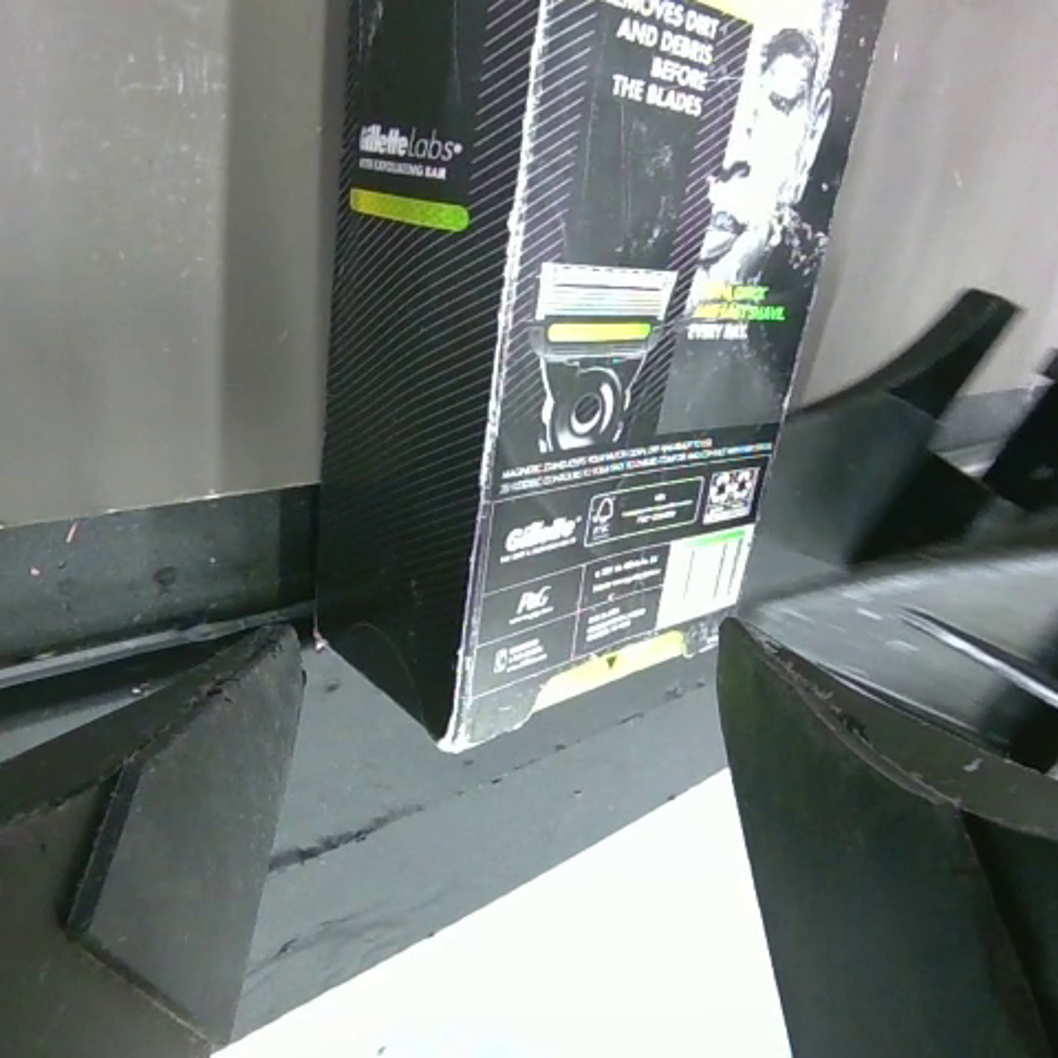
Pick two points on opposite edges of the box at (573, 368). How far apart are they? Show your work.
Real size: about 10.4 cm
Edges: (331, 353), (789, 382)
Size in the image = sqrt((789 - 331)^2 + (382 - 353)^2) = 459 px
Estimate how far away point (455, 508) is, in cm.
15.1
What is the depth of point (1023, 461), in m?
0.26
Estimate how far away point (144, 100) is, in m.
0.14
